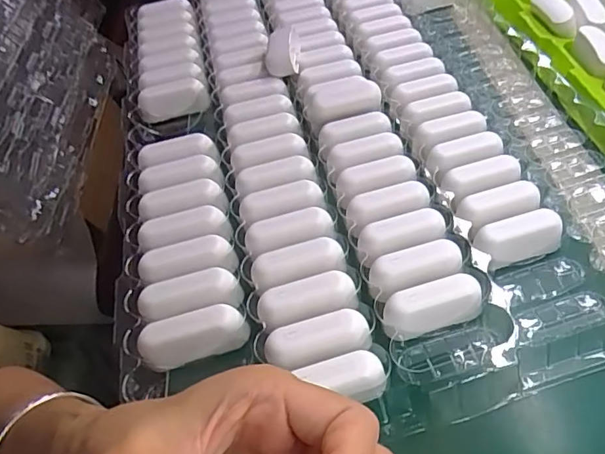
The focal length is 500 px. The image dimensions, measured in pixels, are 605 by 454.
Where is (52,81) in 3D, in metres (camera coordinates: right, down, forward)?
(-0.447, -0.263, 1.027)

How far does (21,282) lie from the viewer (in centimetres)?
102.5

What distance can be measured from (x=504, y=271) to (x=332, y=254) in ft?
0.390

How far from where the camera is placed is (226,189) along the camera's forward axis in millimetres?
411

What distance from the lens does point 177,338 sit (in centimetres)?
31.3

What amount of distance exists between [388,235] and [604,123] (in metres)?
0.204

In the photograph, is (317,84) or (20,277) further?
(20,277)

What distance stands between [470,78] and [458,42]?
0.219ft

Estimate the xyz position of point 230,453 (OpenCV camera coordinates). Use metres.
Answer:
(-0.025, 0.083, 0.185)

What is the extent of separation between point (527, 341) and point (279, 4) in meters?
0.474

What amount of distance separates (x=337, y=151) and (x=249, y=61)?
17.1 centimetres

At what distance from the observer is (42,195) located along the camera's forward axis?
918 mm

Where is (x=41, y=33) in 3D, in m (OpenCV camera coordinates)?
(-0.462, -0.348, 1.024)

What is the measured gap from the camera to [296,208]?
37.2cm

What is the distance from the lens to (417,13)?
0.560 meters

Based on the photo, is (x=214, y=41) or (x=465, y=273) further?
(x=214, y=41)

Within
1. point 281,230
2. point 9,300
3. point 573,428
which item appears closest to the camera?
point 281,230

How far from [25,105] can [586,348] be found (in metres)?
0.937

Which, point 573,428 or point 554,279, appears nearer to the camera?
point 554,279

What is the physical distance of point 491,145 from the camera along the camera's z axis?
1.231 ft

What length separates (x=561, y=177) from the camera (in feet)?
1.219

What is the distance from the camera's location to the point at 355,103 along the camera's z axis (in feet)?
1.395

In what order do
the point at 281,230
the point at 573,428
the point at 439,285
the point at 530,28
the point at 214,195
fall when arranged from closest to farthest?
the point at 439,285
the point at 281,230
the point at 214,195
the point at 530,28
the point at 573,428
